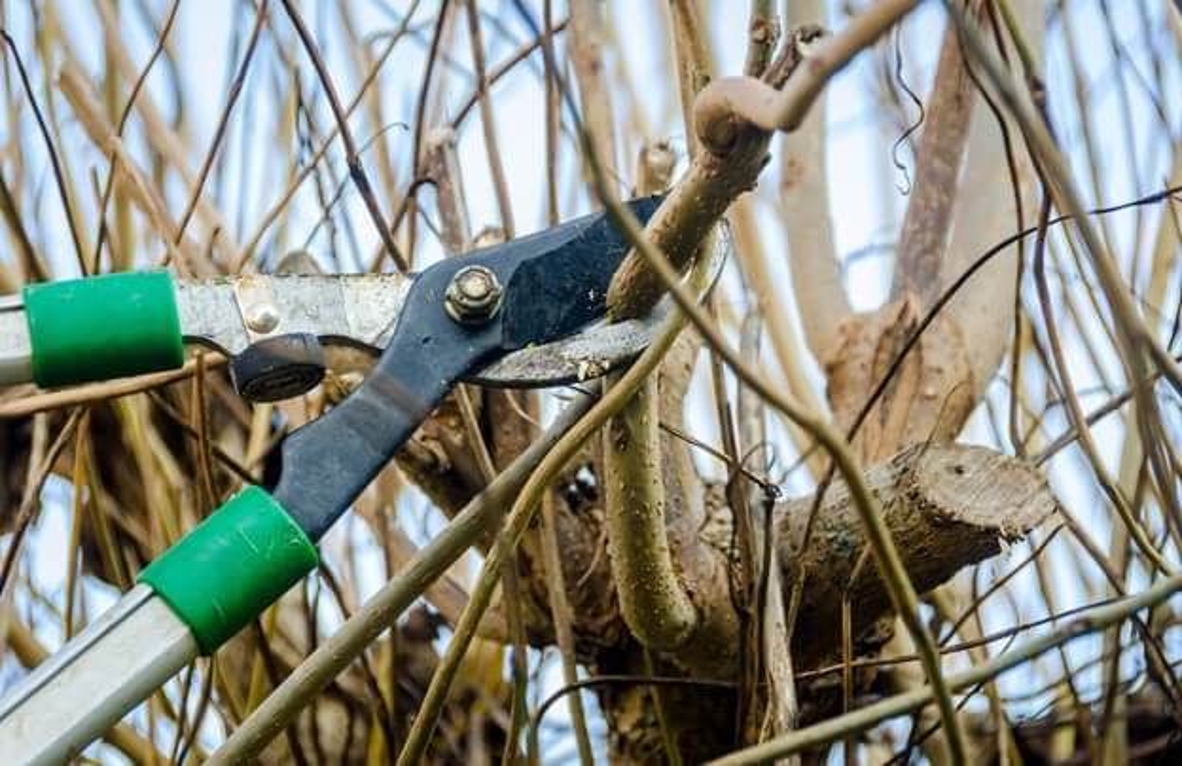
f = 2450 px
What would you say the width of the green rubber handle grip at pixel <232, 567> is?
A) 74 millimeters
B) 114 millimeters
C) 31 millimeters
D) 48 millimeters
C
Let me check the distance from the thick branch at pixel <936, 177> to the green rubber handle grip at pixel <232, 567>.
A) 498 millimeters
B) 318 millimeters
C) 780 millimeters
A
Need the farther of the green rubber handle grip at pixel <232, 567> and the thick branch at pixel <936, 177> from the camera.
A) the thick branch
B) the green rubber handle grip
A
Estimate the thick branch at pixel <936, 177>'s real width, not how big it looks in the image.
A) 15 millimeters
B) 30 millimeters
B
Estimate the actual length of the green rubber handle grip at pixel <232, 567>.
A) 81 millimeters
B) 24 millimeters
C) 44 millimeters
C
